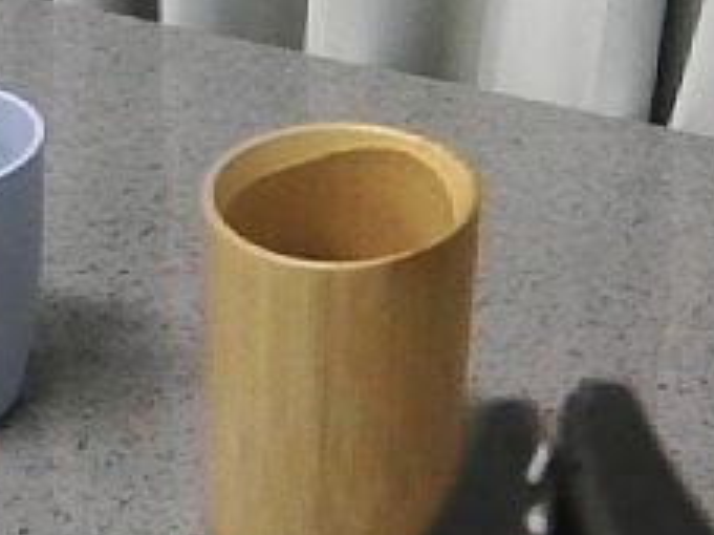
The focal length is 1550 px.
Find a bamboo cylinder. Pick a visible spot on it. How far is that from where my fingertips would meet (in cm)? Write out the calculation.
Where the fingertips would meet: pixel (586, 511), depth: about 11.7 cm
Bamboo cylinder: pixel (344, 225), depth: about 49.1 cm
Forward = object depth - fingertip depth = 49.1 - 11.7 = 37.4 cm
Right of the fingertips: about -6.7 cm
Down from the fingertips: about 1.2 cm
Straight-line distance = sqrt(forward^2 + right^2 + down^2) = sqrt(37.4^2 + (-6.7)^2 + 1.2^2) = 38.0 cm
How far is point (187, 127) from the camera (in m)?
0.731
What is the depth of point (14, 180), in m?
0.487
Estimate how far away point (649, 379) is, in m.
0.591
